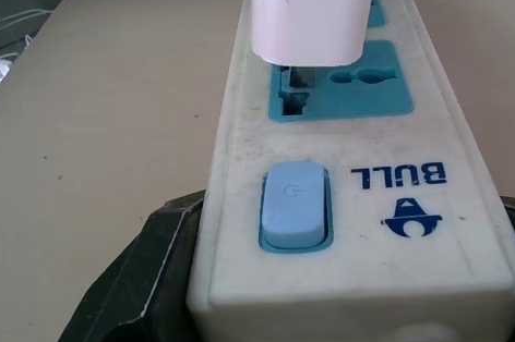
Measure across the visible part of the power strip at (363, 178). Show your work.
True size ≈ 5.8 cm
Opposite edges: (195, 251), (471, 132)
Size in pixels = √((471 − 195)² + (251 − 132)²) = 301 px
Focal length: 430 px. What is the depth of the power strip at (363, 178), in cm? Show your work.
Distance = focal length × true size ÷ size in pixels = 430 × 5.8 ÷ 301 = 8.3 cm
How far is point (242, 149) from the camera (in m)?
0.089
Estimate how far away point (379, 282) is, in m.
0.067
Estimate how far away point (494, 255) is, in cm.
6.8
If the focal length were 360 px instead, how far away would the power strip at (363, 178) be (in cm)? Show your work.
Distance = focal length × true size ÷ size in pixels = 360 × 5.8 ÷ 301 = 6.9 cm
